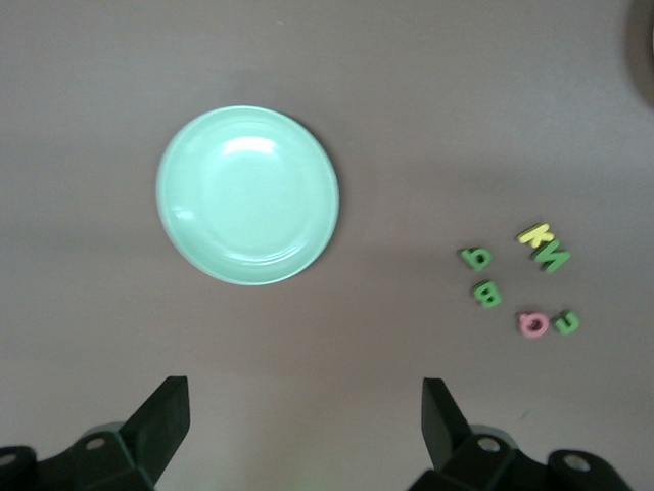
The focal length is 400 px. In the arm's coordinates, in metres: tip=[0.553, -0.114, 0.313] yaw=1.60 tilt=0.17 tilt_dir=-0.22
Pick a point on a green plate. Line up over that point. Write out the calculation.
Green plate: pixel (248, 186)
Where the gripper would land: (332, 235)
Offset right in the image ≈ -0.095 m
Offset up in the image ≈ 0.060 m
Image right, in the arm's axes = (cos(yaw), sin(yaw)) = (cos(1.60), sin(1.60)) = (-0.029, 1.000)
Image up, in the arm's axes = (-sin(yaw), cos(yaw)) = (-1.000, -0.029)
Move = offset right × image right + offset up × image up = -0.095 × (-0.029, 1.000) + 0.060 × (-1.000, -0.029) = (-0.057, -0.097) m
Goal = tip + move = (0.553, -0.114) + (-0.057, -0.097) = (0.496, -0.211) m
Length of the move = √((-0.057)² + (-0.097)²) = 0.113 m
Lined up before the move (within 0.02 m)? 0.113 ≥ 0.02, so no
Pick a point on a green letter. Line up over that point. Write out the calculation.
Green letter: pixel (486, 294)
Where the gripper would land: (332, 235)
Offset right in the image ≈ 0.186 m
Offset up in the image ≈ -0.074 m
Image right, in the arm's axes = (cos(yaw), sin(yaw)) = (cos(1.60), sin(1.60)) = (-0.029, 1.000)
Image up, in the arm's axes = (-sin(yaw), cos(yaw)) = (-1.000, -0.029)
Move = offset right × image right + offset up × image up = 0.186 × (-0.029, 1.000) + (-0.074) × (-1.000, -0.029) = (0.069, 0.188) m
Goal = tip + move = (0.553, -0.114) + (0.069, 0.188) = (0.622, 0.074) m
Length of the move = √(0.069² + 0.188²) = 0.200 m
Lined up before the move (within 0.02 m)? 0.200 ≥ 0.02, so no
